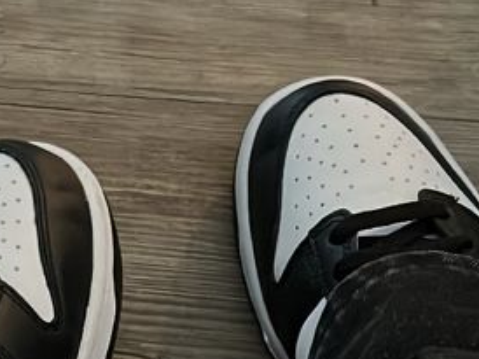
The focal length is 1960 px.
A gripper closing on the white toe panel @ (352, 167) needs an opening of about 6.2 cm.
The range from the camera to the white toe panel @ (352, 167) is 80.4 cm.
